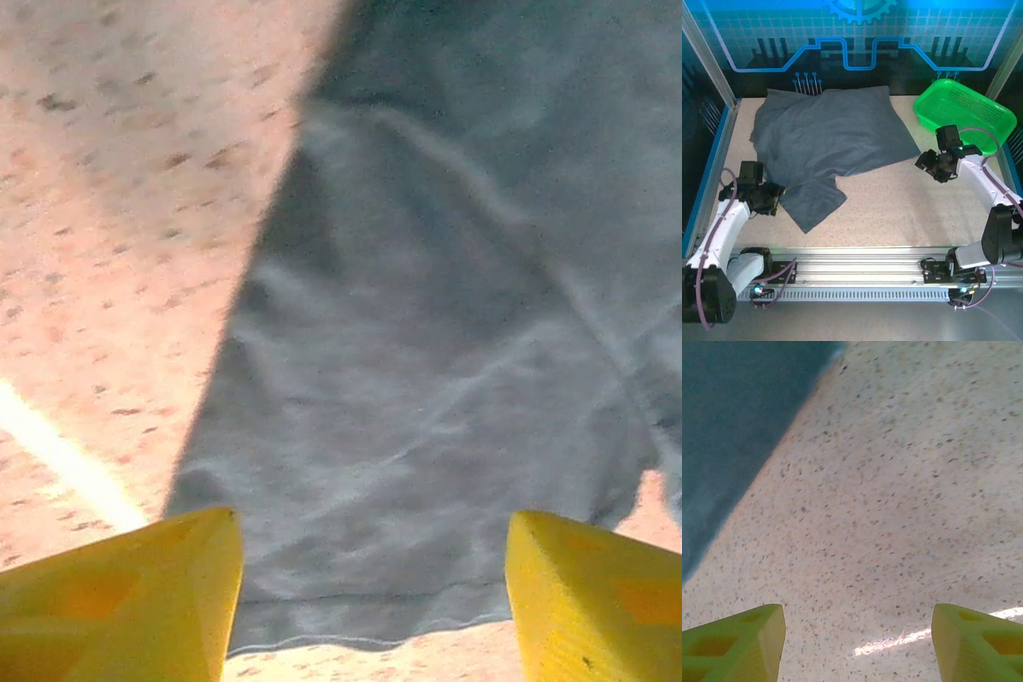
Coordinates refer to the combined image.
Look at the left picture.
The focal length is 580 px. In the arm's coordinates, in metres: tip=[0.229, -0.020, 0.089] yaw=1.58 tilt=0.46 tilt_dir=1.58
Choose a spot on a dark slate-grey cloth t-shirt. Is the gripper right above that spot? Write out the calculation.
Dark slate-grey cloth t-shirt: at (483, 314)
Spot straight below the gripper: (242, 332)
Error right in the image ~ 0.079 m
Error up in the image ~ -0.011 m, ignoring height (the point only appears above the landing spot because of the viewpoint)
Image right, in the arm's axes = (cos(yaw), sin(yaw)) = (cos(1.58), sin(1.58)) = (-0.009, 1.000)
Image up, in the arm's axes = (-sin(yaw), cos(yaw)) = (-1.000, -0.009)
Move = error right * image right + error up * image up = 0.079 * (-0.009, 1.000) + (-0.011) * (-1.000, -0.009) = (0.010, 0.079) m
New position = tip + move = (0.229, -0.020) + (0.010, 0.079) = (0.239, 0.059) m
Distance to move = sqrt(0.010**2 + 0.079**2) = 0.080 m
Lined up (within 0.02 m)? 0.080 >= 0.02, so no
